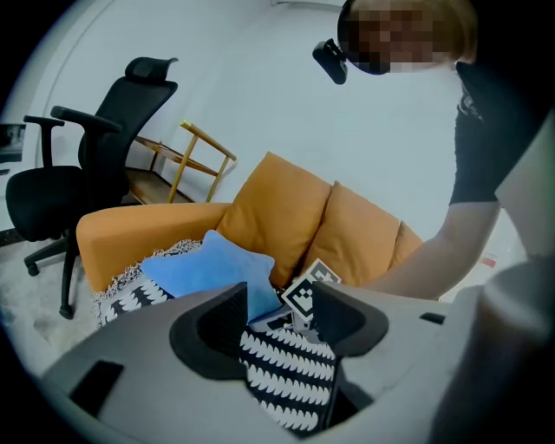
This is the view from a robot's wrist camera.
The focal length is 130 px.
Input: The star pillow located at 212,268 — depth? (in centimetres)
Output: 24.5 cm
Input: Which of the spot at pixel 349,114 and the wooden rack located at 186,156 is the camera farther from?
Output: The spot at pixel 349,114
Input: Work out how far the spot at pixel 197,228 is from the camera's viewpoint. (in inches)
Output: 15.7 in
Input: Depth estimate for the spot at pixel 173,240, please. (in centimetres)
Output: 31.6 cm
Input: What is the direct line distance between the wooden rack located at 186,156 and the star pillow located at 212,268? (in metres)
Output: 0.402 m
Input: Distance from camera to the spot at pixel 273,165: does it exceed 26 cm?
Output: Yep
